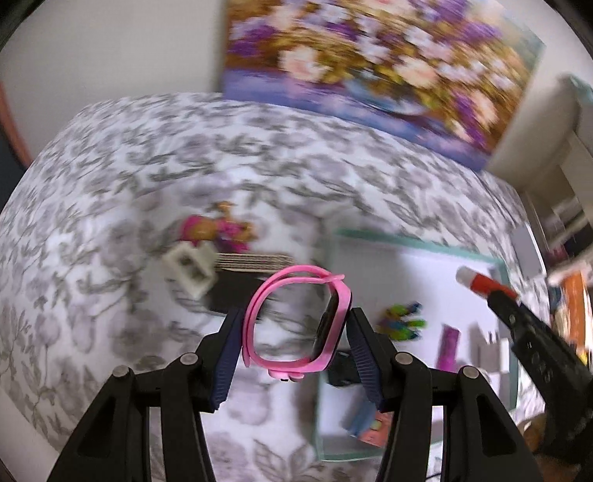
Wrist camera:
Of point (114, 108) and point (184, 184), the camera is closer to point (184, 184).
Of point (320, 444) and point (101, 261), the camera is closer to point (320, 444).
Of point (180, 378) and point (205, 259), the camera is closer to point (180, 378).
From where the picture was taken, point (364, 161) is about 358 millimetres away.
